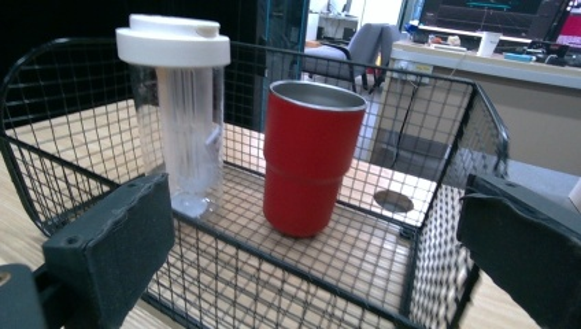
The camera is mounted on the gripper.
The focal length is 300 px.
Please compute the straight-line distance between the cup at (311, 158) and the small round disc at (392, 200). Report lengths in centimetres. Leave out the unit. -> 19
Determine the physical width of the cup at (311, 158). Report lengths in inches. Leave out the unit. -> 3
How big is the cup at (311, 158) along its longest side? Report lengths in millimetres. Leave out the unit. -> 150
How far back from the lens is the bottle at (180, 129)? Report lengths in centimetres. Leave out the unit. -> 24
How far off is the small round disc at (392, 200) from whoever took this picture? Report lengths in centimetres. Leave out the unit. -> 38
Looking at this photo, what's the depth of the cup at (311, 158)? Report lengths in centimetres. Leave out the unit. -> 24
